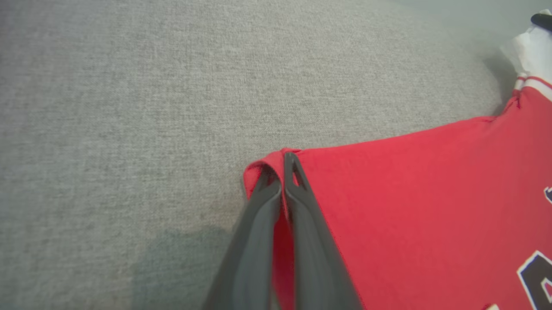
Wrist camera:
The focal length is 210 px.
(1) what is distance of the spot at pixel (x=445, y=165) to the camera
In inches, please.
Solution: It's roughly 5.5 in from the lens.
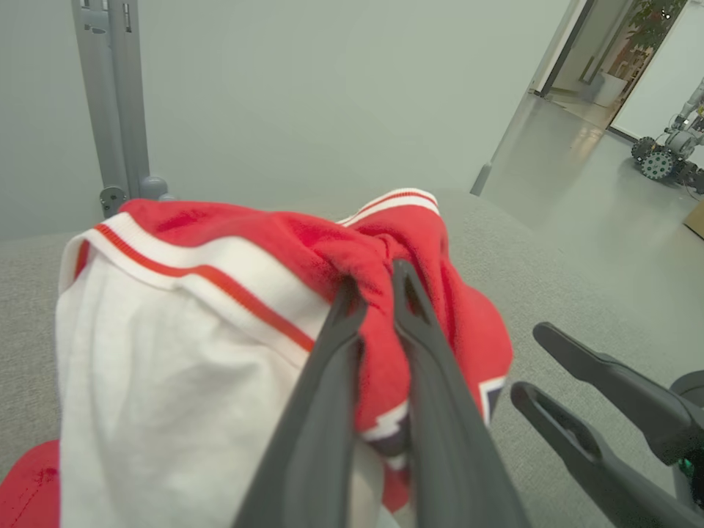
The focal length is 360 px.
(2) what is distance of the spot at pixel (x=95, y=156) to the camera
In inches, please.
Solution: It's roughly 21.5 in from the lens.
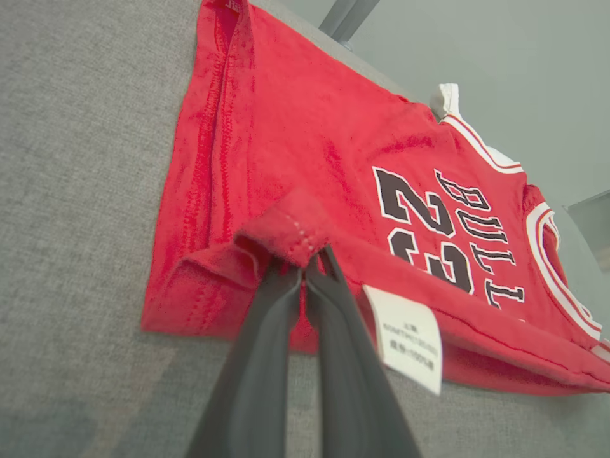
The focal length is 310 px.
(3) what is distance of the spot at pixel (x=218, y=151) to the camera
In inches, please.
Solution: It's roughly 6.2 in from the lens.
